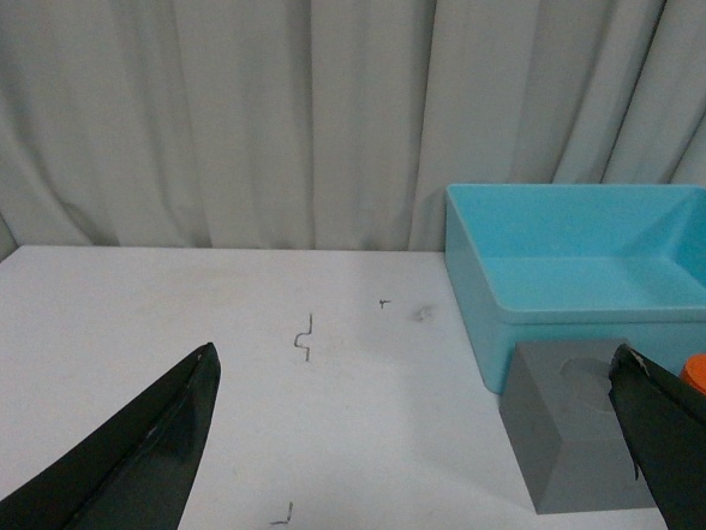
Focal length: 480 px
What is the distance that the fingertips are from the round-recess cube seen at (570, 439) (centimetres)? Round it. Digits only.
24
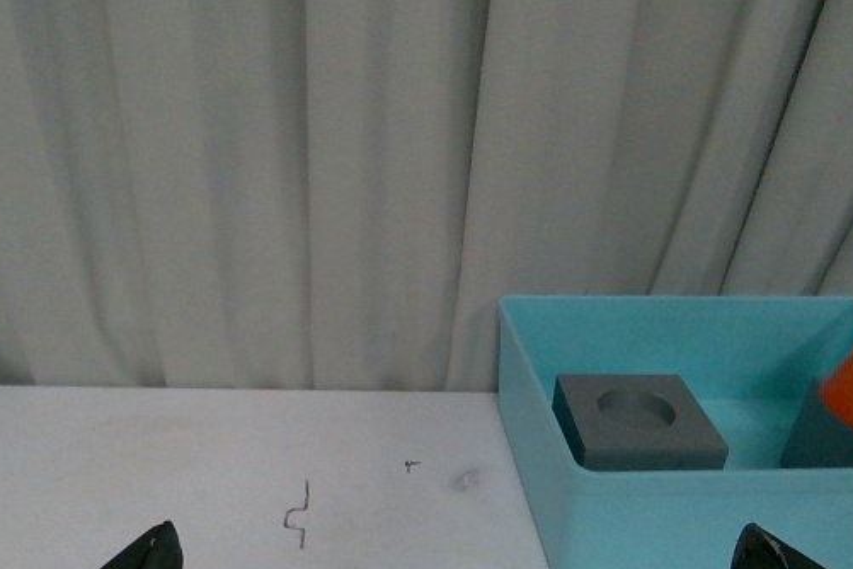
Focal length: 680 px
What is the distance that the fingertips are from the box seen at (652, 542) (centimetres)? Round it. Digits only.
34
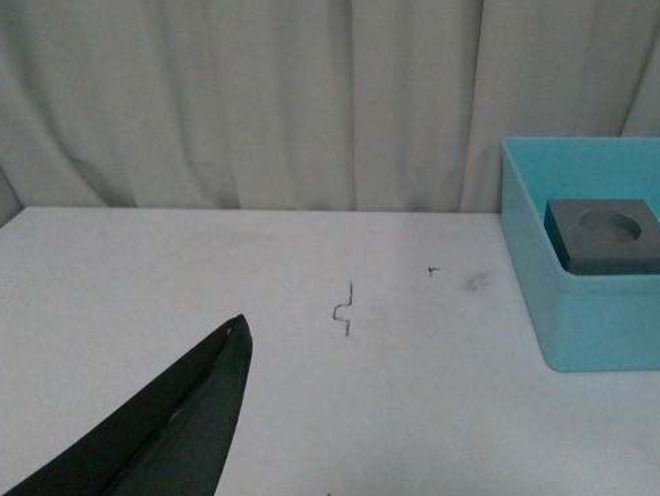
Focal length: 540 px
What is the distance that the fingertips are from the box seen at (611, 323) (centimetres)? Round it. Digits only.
32
